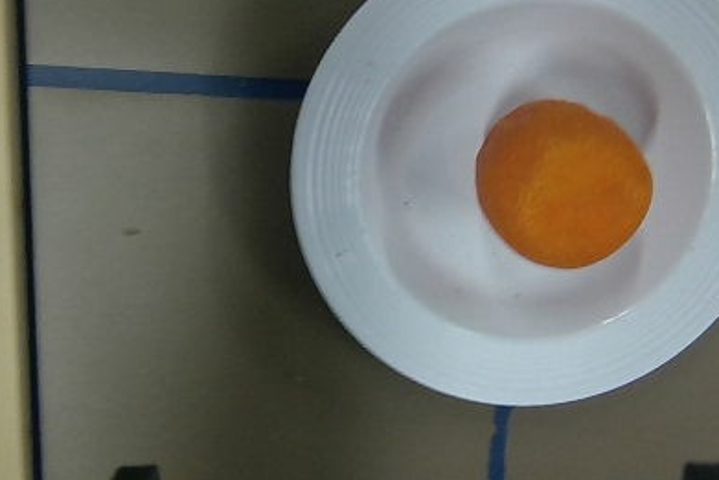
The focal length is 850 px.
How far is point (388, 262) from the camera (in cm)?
39.4
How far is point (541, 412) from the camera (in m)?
0.449
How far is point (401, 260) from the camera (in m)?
0.399
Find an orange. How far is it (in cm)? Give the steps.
Position in the image: (565, 179)
Endpoints: (499, 120), (622, 244)
Apparent size = √((622 − 499)² + (244 − 120)²) = 175 px
Physical size ≈ 7.4 cm
Distance = focal length × physical size / apparent size = 850 × 7.4 / 175 = 35.9 cm
